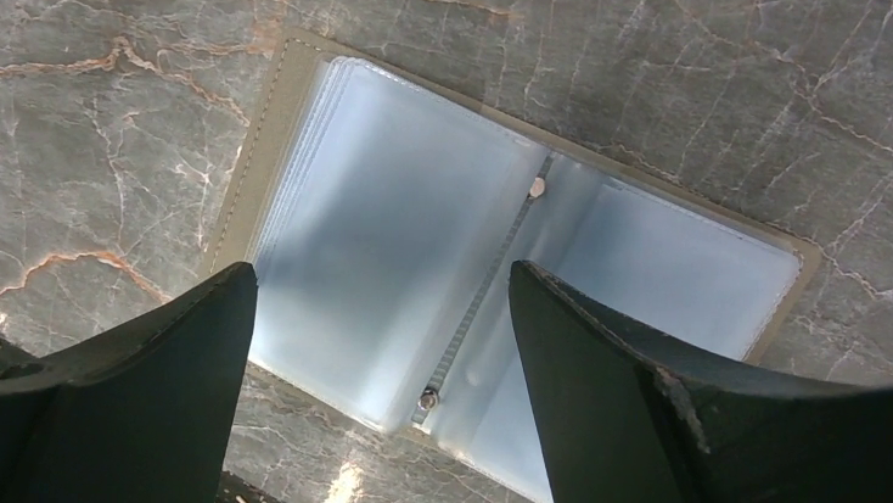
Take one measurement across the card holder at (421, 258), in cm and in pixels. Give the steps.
Physical size ≈ 9.8 cm
Edges: (432, 434), (557, 138)
Apparent size = sqrt((557 - 432)^2 + (434 - 138)^2) = 321 px
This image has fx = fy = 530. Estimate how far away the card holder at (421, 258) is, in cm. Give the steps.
Distance = focal length * physical size / apparent size = 530 * 9.8 / 321 = 16.2 cm
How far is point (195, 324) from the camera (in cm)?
10.1
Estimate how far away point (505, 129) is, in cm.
14.7
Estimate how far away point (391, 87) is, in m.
0.15
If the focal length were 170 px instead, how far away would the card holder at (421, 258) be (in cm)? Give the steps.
Distance = focal length * physical size / apparent size = 170 * 9.8 / 321 = 5.2 cm
